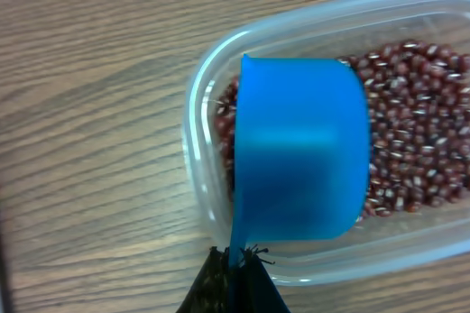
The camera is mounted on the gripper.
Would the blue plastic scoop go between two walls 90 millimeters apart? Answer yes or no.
yes
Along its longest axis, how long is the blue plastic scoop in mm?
72
